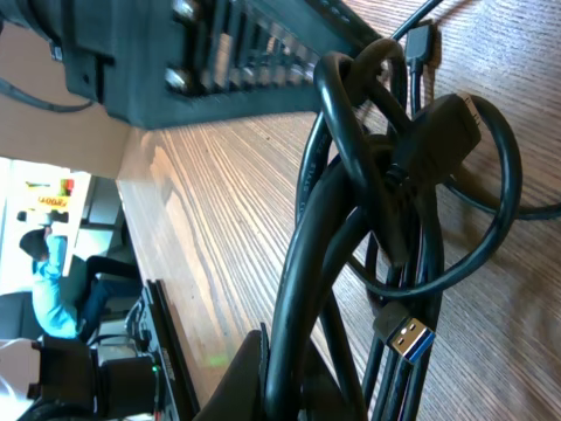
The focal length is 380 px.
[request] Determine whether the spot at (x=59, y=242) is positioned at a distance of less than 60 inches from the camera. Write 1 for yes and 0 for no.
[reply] 0
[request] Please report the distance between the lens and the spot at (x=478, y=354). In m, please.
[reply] 0.180
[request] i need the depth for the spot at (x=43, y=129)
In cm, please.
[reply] 73.2
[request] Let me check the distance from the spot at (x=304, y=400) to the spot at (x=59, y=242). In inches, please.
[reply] 90.1
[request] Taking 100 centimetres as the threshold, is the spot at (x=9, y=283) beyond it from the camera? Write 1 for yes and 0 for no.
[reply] 1
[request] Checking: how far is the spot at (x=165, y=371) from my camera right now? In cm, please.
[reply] 42.9
